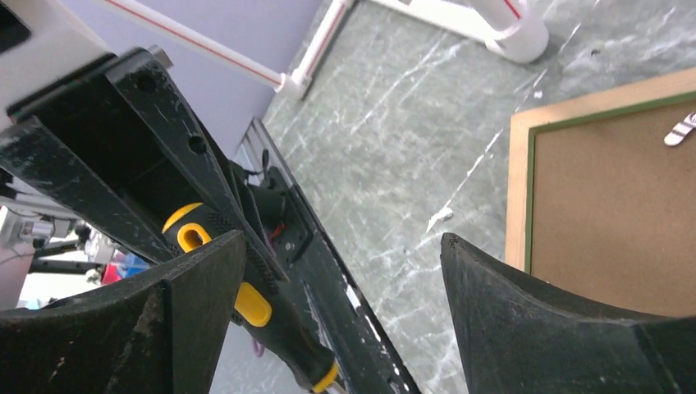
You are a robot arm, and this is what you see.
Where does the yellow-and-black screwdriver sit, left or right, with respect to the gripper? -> left
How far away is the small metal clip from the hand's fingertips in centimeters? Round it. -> 21
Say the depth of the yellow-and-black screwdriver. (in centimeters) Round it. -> 15
